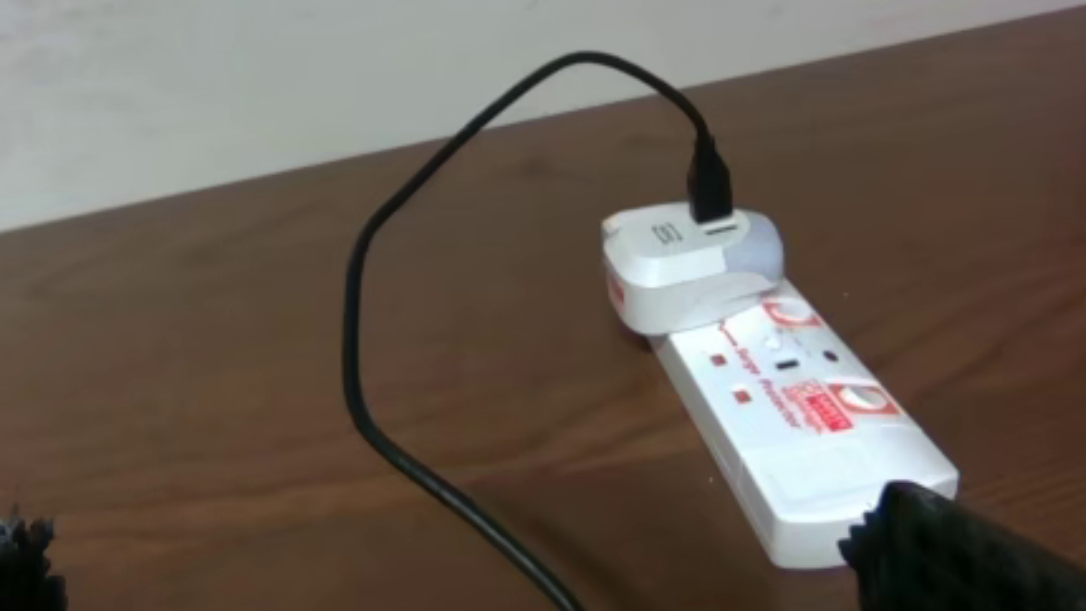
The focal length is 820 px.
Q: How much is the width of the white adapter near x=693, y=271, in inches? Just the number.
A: 2.8
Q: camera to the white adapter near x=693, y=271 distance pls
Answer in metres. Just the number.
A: 0.324
